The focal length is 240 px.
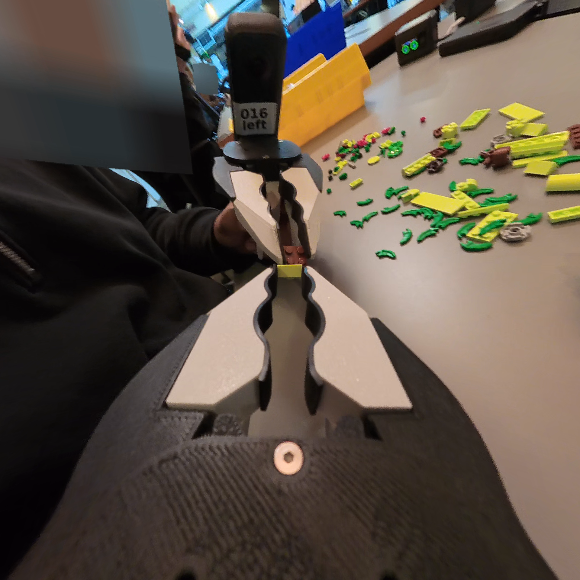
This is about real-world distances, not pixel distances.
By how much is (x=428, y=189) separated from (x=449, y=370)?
19.5 centimetres

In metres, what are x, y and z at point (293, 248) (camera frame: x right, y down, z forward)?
(0.003, -0.028, 0.165)

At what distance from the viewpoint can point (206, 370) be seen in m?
0.073

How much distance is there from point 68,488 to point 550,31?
25.23 inches

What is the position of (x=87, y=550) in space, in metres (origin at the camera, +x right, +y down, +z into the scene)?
(-0.032, 0.042, 0.039)

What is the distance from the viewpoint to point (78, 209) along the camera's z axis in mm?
219

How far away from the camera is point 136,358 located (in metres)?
0.190

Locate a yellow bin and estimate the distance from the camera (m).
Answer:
(323,94), 0.486 m

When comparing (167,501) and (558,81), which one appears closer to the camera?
(167,501)

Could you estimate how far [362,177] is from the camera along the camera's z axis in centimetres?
33.2

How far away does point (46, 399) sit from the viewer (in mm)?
139

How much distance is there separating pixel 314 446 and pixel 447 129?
1.215 feet

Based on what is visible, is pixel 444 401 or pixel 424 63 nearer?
pixel 444 401

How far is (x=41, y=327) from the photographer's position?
6.28 inches

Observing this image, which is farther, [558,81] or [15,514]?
[558,81]

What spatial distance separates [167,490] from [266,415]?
0.145 meters

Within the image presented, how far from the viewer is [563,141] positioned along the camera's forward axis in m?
0.198

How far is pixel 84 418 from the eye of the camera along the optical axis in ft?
0.490
